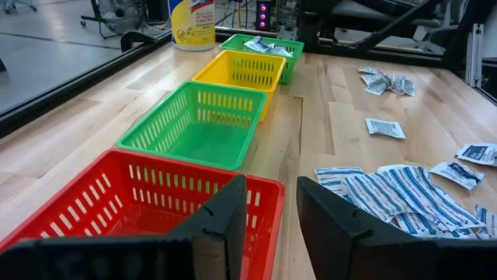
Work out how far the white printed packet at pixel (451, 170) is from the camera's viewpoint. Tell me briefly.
Roughly 32.5 cm.
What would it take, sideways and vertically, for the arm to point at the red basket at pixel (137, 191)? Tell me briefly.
It needs 12.6 cm left and 7.8 cm down.
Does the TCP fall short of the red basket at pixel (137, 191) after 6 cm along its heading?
Yes
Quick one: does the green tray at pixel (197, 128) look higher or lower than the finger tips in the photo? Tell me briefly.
The green tray at pixel (197, 128) is higher in the photo.
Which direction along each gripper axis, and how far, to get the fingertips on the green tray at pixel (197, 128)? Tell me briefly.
You'd move 9.1 cm left, 5.5 cm down and 26.8 cm forward.
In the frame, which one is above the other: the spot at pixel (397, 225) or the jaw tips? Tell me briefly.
The jaw tips appear above the spot at pixel (397, 225) in the frame.
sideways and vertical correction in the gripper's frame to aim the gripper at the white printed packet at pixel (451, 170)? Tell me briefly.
The gripper should go 25.2 cm right and 9.0 cm down.
